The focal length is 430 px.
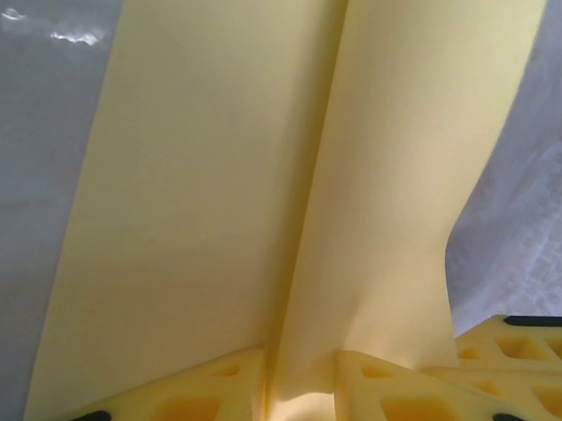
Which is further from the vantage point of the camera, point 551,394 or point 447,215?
point 447,215

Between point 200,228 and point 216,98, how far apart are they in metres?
0.020

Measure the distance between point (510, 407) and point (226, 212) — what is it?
0.179 ft

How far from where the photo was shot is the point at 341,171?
0.084 metres

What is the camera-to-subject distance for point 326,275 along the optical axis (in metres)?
0.089

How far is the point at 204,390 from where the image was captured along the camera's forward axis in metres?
0.071

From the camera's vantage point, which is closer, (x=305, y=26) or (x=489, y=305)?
(x=305, y=26)

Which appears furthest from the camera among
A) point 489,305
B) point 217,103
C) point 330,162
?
point 489,305

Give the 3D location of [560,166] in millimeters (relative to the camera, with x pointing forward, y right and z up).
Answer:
(189, 128, 20)

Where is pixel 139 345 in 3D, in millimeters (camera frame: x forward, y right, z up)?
(69, -23, -22)

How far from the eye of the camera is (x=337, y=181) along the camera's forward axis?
8.4cm

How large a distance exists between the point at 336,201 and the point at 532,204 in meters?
0.138

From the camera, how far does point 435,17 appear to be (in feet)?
0.271

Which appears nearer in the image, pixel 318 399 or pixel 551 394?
pixel 551 394

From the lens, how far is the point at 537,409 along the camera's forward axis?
0.067m

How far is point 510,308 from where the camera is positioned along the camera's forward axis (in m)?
0.231

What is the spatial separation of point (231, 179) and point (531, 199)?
0.521 feet

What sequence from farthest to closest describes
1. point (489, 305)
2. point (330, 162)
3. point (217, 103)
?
point (489, 305) → point (330, 162) → point (217, 103)

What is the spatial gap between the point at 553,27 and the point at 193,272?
5.14 inches

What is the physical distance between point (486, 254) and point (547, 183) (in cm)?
5.1

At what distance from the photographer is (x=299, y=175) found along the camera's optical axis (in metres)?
0.079

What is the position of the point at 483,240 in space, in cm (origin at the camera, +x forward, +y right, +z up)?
(15.8, 7.6, -1.1)

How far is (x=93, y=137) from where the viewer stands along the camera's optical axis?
0.052 meters
